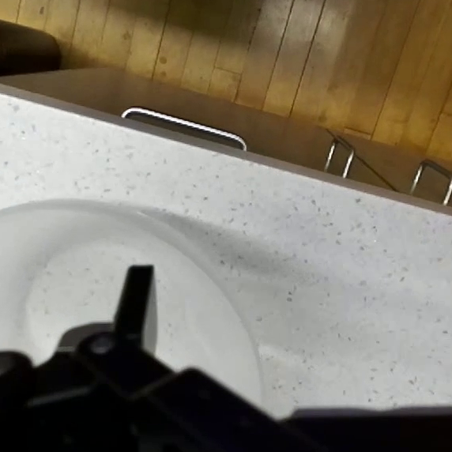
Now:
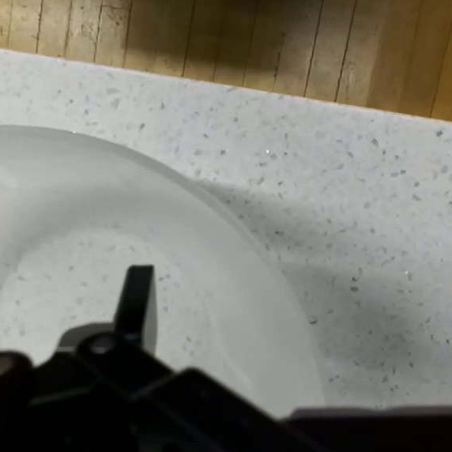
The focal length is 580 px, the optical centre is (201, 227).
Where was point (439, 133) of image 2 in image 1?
[358, 200]
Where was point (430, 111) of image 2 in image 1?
[383, 98]
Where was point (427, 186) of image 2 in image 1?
[346, 235]
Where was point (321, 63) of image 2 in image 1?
[291, 41]
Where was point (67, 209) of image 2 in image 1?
[90, 232]
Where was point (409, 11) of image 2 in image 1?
[377, 1]
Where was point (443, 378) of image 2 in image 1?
[344, 363]
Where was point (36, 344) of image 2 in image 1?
[58, 323]
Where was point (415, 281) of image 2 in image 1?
[331, 298]
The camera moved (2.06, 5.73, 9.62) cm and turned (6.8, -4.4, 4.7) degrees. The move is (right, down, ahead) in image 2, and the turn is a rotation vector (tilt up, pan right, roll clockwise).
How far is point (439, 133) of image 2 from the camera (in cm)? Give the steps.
Match in image 1: (358, 200)
Lens distortion: small
Corrected for the turn = (358, 200) rotated by (-6.8, 4.4, -4.7) degrees = (407, 254)
Parallax in y = 254 - 133 = 121 px
Pixels from centre = 254 - 227 = 27 px
Depth = (focal length × move down - pixels from centre × move ahead) / parallax = (580 × 5.73 - 27 × 9.62) / 121 = (3323.4 - 259.74) / 121 = 3063.66 / 121 = 25.3 cm
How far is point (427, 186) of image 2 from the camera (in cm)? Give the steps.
Match in image 1: (346, 235)
Lens distortion: small
Corrected for the turn = (346, 235) rotated by (-6.8, 4.4, -4.7) degrees = (399, 291)
Parallax in y = 291 - 186 = 105 px
Pixels from centre = 291 - 227 = 64 px
Depth = (focal length × move down - pixels from centre × move ahead) / parallax = (580 × 5.73 - 64 × 9.62) / 105 = (3323.4 - 615.68) / 105 = 2707.72 / 105 = 25.8 cm
